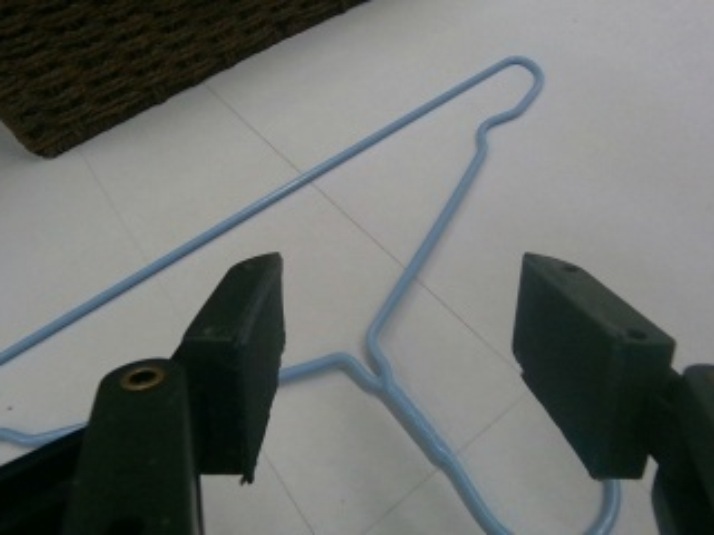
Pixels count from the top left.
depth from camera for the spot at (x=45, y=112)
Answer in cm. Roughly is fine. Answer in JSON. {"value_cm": 28}
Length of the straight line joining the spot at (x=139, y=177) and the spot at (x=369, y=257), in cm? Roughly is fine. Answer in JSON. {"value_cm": 15}
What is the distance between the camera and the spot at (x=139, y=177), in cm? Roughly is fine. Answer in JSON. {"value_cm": 28}
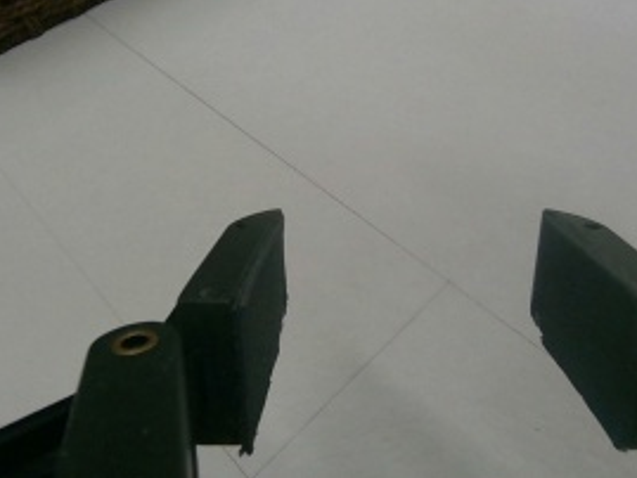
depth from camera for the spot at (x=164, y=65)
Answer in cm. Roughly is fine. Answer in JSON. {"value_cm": 28}
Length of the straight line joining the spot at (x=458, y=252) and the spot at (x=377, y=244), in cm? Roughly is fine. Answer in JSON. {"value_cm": 3}
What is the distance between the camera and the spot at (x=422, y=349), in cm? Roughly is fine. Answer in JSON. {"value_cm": 17}
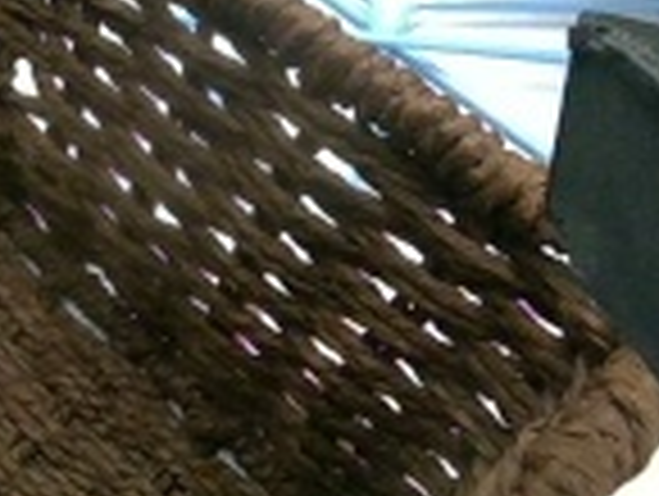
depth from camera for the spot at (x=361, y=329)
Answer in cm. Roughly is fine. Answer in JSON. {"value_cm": 17}
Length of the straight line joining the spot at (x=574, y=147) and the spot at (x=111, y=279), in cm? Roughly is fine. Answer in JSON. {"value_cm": 14}
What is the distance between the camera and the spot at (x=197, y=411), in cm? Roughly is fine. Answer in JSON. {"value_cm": 23}
